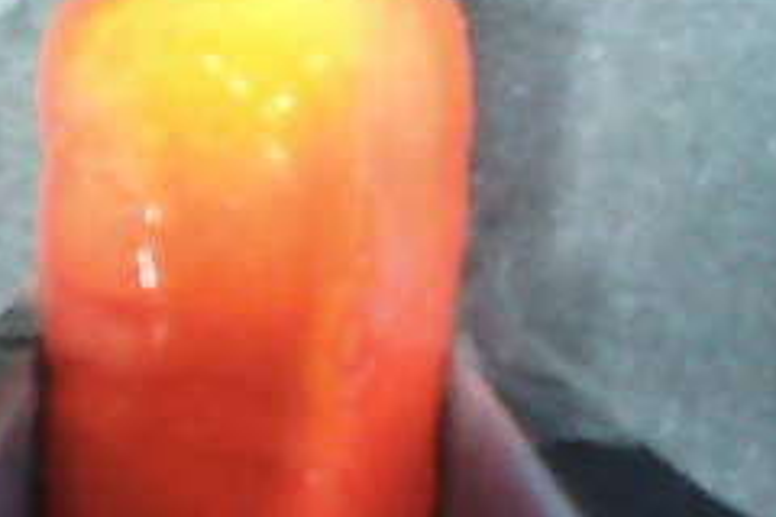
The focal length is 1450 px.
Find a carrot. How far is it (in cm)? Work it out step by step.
Pixel: (253, 95)
Endpoints: (50, 374), (444, 374)
Size in the image = 444 - 50 = 394 px
Physical size ≈ 3.1 cm
Depth = focal length * physical size / size in the image = 1450 * 3.1 / 394 = 11.4 cm
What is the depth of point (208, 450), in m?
0.106
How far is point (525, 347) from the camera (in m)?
0.141
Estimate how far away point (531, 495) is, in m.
0.098
